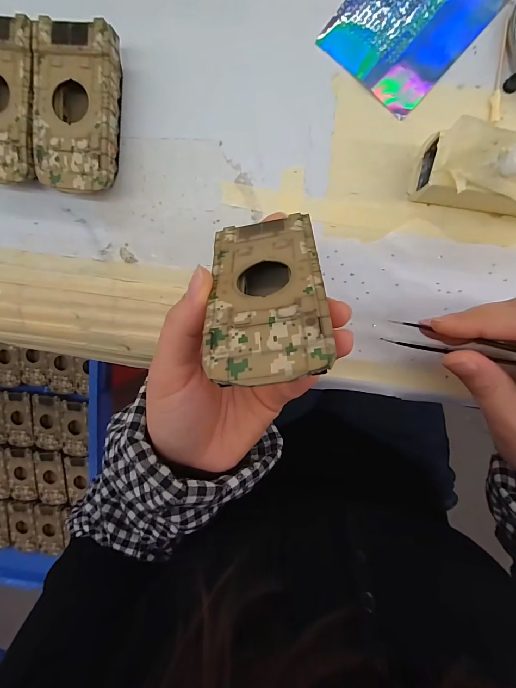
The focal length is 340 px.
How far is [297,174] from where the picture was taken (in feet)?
0.74

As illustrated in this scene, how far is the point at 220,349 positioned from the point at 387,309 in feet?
0.48

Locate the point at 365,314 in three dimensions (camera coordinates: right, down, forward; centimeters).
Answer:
(7.4, -2.0, 23.3)

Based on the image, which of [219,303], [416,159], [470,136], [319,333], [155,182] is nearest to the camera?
[319,333]

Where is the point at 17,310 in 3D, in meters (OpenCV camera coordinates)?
(-0.179, -0.025, 0.255)

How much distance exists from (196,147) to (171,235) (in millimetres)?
61

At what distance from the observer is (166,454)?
0.19m

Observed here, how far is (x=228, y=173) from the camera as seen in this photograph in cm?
23.1

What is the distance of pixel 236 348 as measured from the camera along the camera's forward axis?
0.422 ft

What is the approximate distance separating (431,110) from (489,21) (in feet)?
0.18

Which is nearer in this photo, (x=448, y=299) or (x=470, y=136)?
(x=470, y=136)

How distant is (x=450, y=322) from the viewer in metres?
0.18

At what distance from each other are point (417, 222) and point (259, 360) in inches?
6.51

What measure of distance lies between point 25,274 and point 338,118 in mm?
247

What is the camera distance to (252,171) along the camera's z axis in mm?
229

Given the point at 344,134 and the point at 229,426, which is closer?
the point at 229,426

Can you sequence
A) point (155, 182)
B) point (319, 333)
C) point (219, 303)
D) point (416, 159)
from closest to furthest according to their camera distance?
point (319, 333) < point (219, 303) < point (416, 159) < point (155, 182)

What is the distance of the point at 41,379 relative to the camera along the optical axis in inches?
22.56

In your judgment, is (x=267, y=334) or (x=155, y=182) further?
(x=155, y=182)

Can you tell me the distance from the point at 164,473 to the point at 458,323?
17.2cm

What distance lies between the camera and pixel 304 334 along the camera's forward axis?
126 millimetres

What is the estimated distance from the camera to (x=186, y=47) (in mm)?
220

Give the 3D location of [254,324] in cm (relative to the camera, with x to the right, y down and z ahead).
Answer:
(-0.1, -0.8, 13.3)
